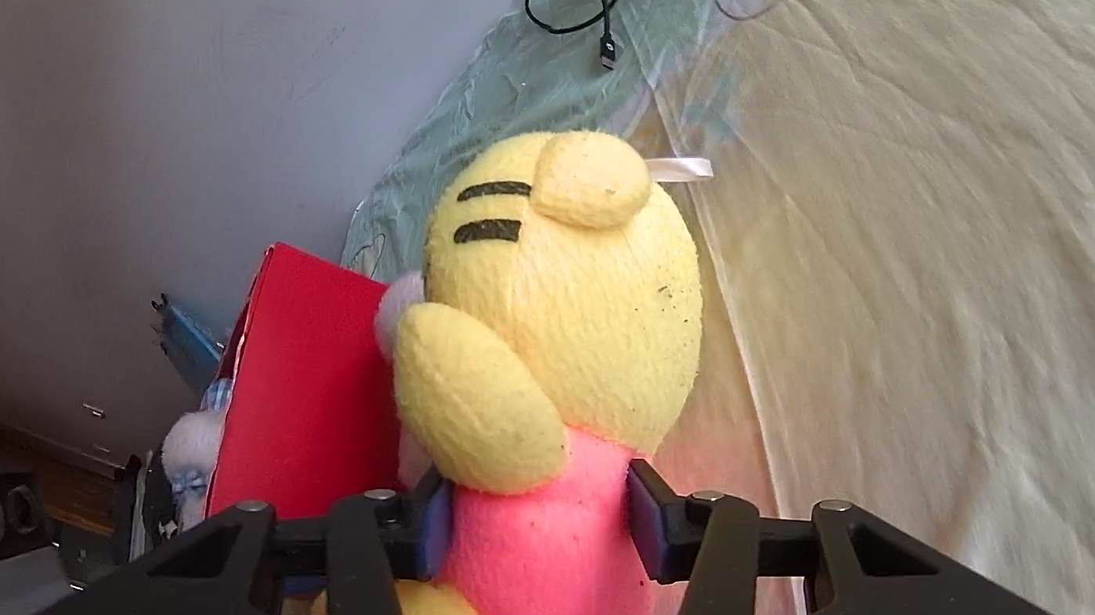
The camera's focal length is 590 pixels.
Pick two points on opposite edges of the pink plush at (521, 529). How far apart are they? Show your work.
Real size: about 3.5 cm
Opposite edges: (452, 533), (627, 525)
Size in pixels = sqrt((627 - 452)^2 + (533 - 525)^2) = 175 px
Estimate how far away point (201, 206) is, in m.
0.783
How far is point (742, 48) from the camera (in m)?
0.243
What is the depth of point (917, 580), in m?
0.060
